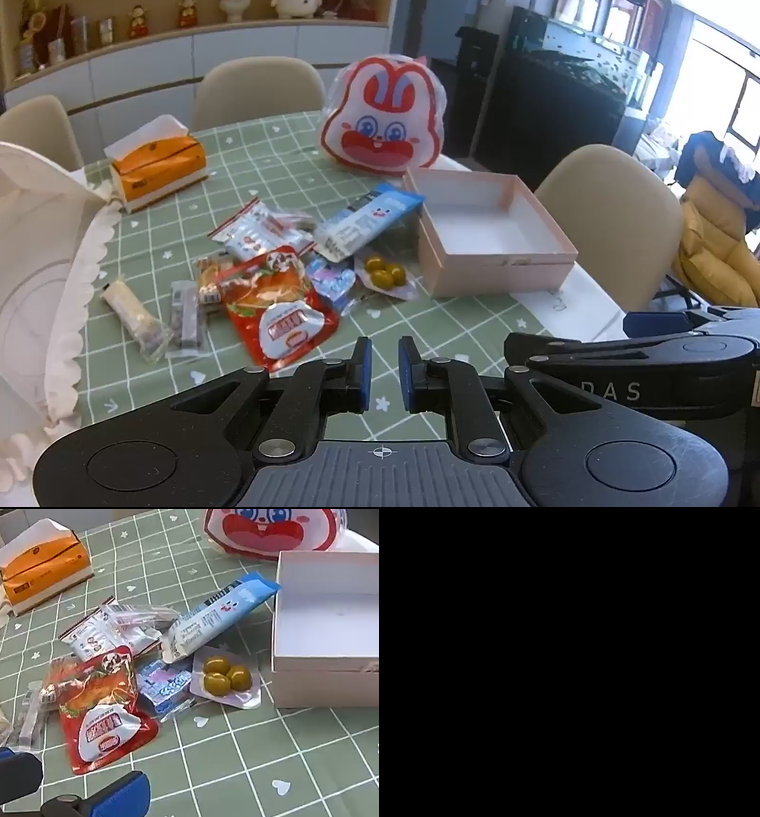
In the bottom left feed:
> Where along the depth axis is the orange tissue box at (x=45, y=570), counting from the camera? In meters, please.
Approximately 0.597 meters
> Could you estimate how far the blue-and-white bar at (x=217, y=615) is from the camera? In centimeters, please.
Approximately 41.3 centimeters
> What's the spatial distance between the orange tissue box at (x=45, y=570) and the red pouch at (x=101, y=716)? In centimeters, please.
Approximately 33.7 centimeters
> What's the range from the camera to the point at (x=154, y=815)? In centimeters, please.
Approximately 31.1 centimeters
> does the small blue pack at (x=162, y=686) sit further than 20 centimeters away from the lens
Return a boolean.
True
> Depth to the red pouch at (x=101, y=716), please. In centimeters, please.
Approximately 37.9 centimeters
